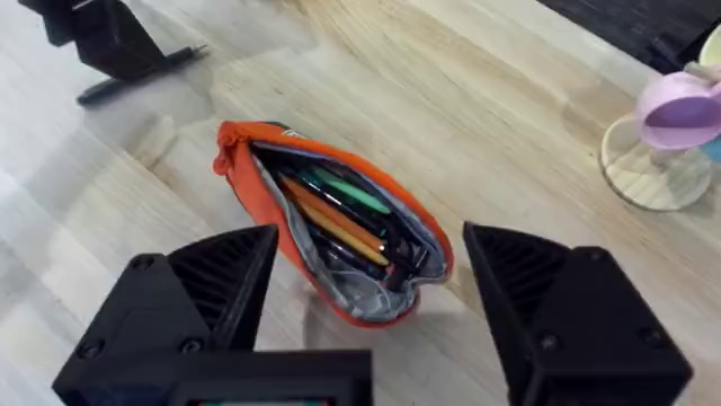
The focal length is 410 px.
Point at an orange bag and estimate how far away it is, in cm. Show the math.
Location: (372, 305)
Edges: (251, 122), (419, 301)
Span in the image = sqrt((419 - 251)^2 + (301 - 122)^2) = 245 px
True span ≈ 20.2 cm
Depth = focal length * true span / span in the image = 410 * 20.2 / 245 = 33.8 cm
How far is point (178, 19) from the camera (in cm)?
46.0
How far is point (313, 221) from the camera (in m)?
0.360
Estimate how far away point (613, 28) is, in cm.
149.0
